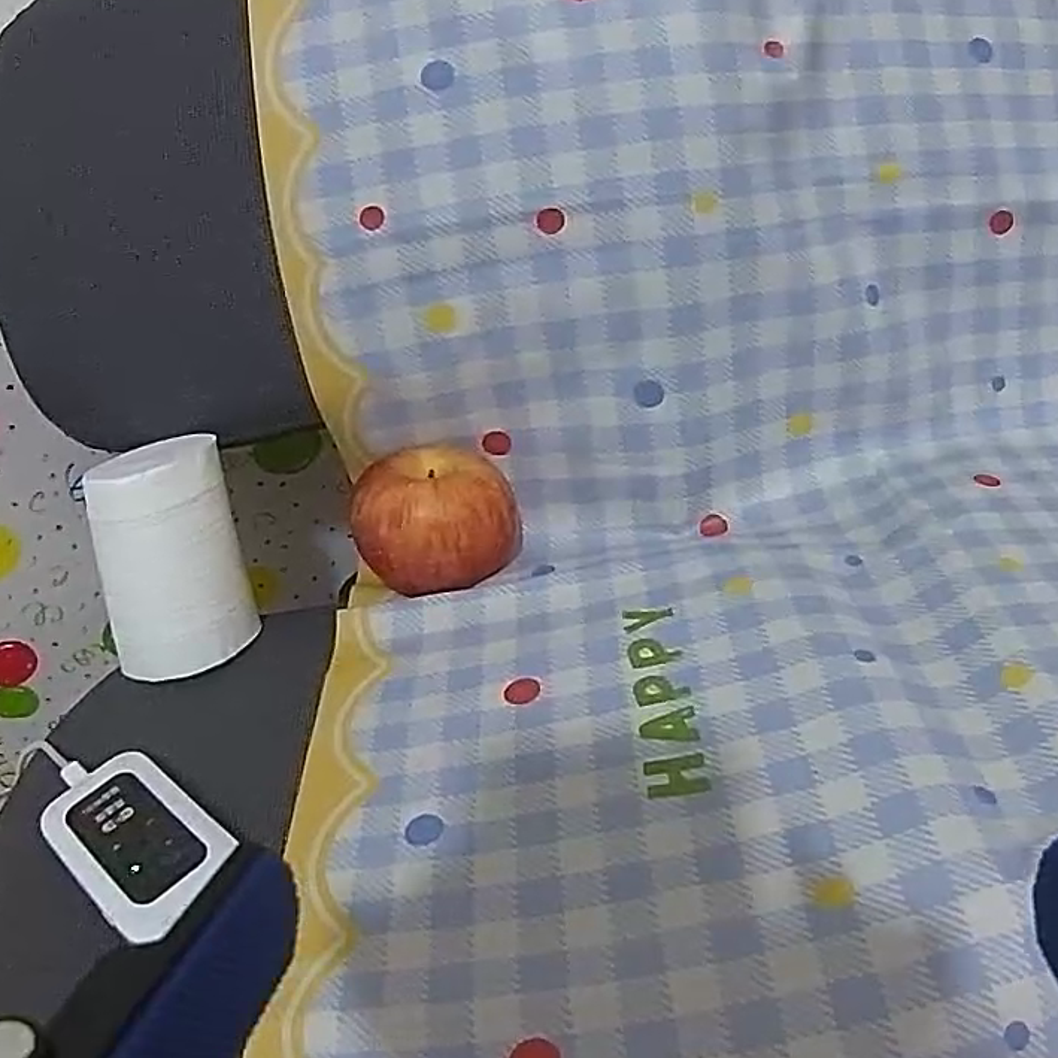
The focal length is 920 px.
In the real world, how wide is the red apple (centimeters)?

Approx. 8.2cm

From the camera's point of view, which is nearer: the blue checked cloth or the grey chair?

The grey chair

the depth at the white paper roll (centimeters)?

Approx. 38.0cm

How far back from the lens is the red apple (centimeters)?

Approx. 42.0cm

